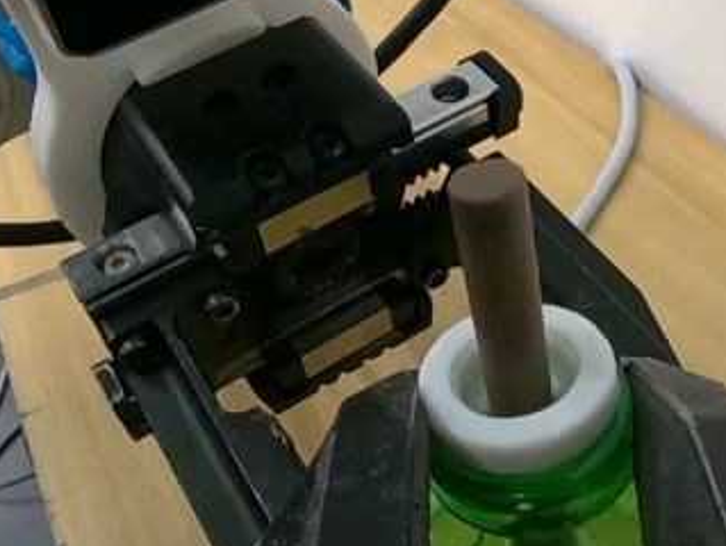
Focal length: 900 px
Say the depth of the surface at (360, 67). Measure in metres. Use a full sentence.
Measured from the camera, the surface at (360, 67) is 0.147 metres away.
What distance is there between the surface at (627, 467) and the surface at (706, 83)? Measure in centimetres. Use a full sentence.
The distance from the surface at (627, 467) to the surface at (706, 83) is 35.9 centimetres.
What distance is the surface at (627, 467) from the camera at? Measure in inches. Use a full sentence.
The camera is separated from the surface at (627, 467) by 3.6 inches.
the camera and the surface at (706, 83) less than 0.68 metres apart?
yes
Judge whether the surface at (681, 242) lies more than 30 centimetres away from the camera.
yes
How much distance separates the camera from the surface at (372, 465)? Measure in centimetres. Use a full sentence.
In this image, the depth of the surface at (372, 465) is roughly 7.8 centimetres.
